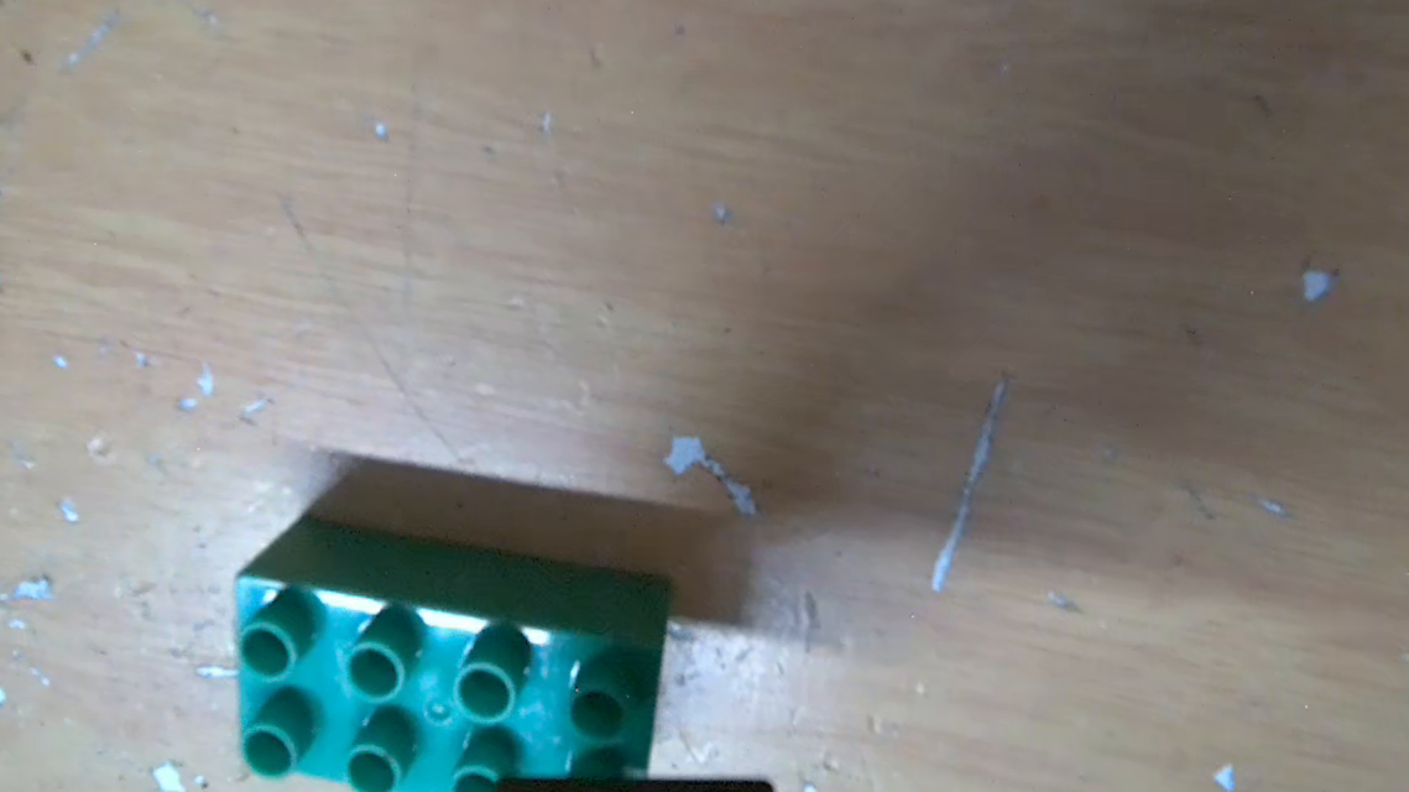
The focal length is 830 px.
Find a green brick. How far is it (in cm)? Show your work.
Location: (439, 670)
Edges: (238, 643), (652, 711)
Apparent size = sqrt((652 - 238)**2 + (711 - 643)**2) = 420 px
True size ~ 5.9 cm
Distance from the camera = focal length * true size / apparent size = 830 * 5.9 / 420 = 11.7 cm
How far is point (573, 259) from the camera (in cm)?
12.1
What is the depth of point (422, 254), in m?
0.123
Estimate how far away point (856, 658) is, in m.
0.131
